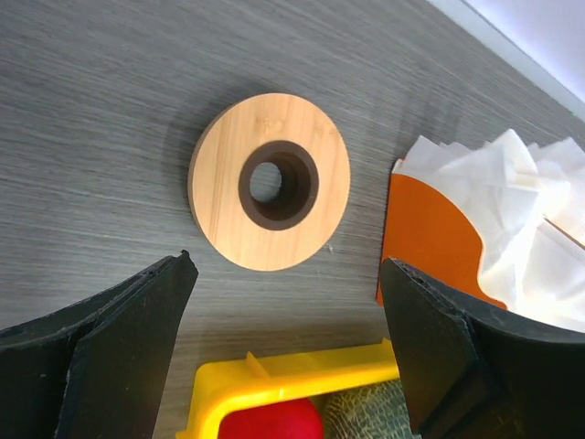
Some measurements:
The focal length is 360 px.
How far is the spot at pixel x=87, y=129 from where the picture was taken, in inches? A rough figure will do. I'd say 8in.
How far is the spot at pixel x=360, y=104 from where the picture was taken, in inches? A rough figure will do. I'd say 12in.
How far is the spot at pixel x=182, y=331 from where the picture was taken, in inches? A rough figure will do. I'd say 10in.
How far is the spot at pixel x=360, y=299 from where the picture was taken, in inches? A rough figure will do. I'd say 13in.
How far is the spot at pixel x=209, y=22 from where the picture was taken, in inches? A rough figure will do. I'd say 9in.
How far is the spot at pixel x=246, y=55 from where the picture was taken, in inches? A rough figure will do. I'd say 10in.
